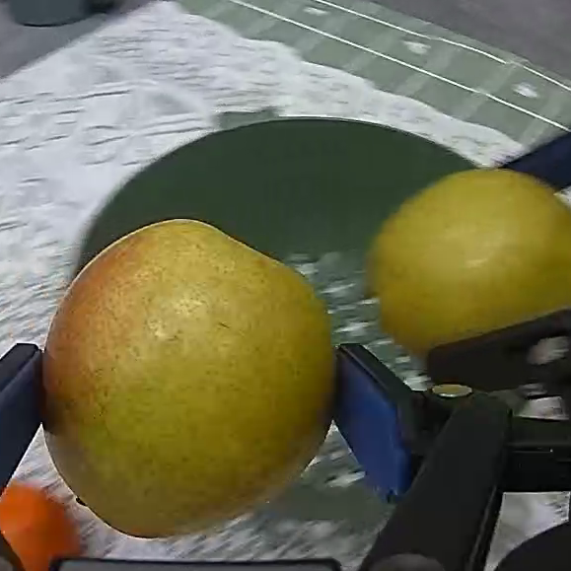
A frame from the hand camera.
estimated width of the fruit at pixel (187,368) (cm) ... 5.3
closer one (the orange at pixel (39,528), the fruit at pixel (187,368)) ... fruit
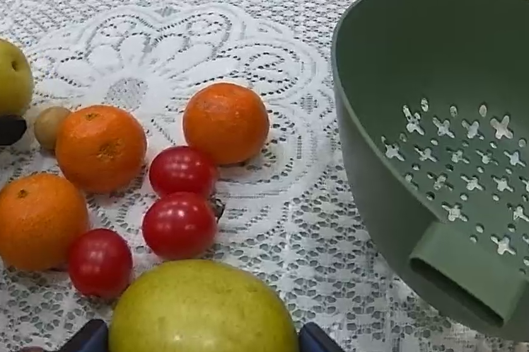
estimated width of the tomato at pixel (98,257) (cm) ... 2.8
closer one (the colander at pixel (525,178), the green pear at pixel (203,340)) ... green pear
